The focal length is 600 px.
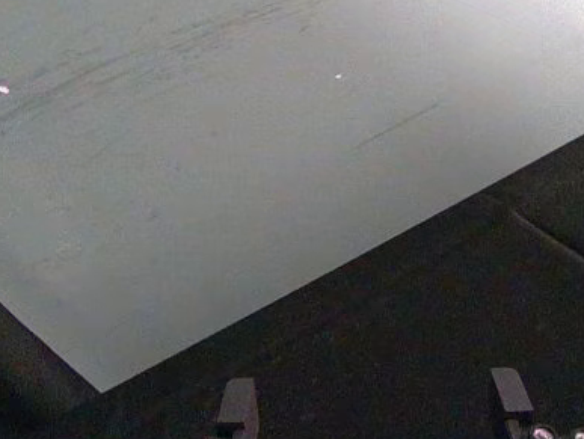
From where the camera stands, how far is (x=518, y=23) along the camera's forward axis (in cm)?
70.4

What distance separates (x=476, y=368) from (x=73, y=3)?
1.664 ft

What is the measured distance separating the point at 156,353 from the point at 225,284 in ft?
0.397

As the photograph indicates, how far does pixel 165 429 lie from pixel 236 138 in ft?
1.226

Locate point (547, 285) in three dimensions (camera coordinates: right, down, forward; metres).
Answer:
(0.144, 0.038, 0.329)

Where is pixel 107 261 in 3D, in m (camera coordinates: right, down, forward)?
(-0.206, 0.046, 0.701)

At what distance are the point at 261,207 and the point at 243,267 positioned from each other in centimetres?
8.1

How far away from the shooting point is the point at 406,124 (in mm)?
721

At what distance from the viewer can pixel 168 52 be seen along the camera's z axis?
0.624 metres

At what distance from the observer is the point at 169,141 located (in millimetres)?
661

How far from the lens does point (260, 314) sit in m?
0.422

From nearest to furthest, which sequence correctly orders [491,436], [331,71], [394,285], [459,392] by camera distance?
[491,436]
[459,392]
[394,285]
[331,71]

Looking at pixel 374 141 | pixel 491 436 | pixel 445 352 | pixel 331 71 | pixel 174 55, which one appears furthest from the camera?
pixel 374 141

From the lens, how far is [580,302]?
31.0 cm

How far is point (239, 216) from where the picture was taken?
716 mm

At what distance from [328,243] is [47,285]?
325 mm

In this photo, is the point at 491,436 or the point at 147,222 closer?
the point at 491,436

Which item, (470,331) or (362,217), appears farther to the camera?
(362,217)

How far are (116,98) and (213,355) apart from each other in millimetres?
335

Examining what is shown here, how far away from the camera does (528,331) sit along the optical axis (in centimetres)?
31.0

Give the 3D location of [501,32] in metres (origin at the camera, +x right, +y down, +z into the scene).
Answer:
(0.261, -0.233, 0.703)

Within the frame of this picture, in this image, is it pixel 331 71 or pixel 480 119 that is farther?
pixel 480 119

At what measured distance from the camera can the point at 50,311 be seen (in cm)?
70.9
